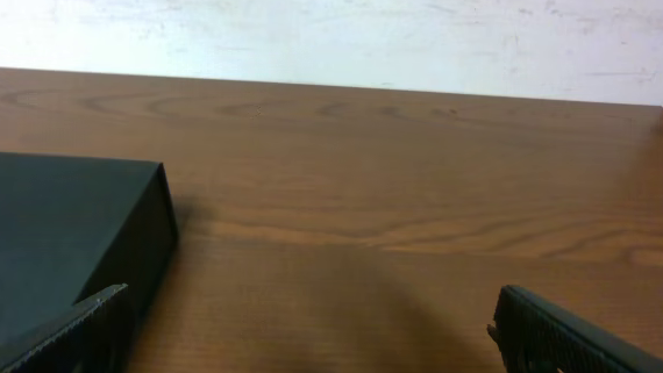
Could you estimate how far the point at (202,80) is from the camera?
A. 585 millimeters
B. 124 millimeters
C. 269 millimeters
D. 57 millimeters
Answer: A. 585 millimeters
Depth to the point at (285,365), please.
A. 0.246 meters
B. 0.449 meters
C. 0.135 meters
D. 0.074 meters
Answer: A. 0.246 meters
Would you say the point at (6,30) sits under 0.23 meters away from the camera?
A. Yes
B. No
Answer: B. No
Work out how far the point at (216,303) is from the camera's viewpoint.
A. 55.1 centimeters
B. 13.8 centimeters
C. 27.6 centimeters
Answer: C. 27.6 centimeters
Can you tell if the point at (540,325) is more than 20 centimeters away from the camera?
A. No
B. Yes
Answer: A. No
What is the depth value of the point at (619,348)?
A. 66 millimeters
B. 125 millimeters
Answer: A. 66 millimeters
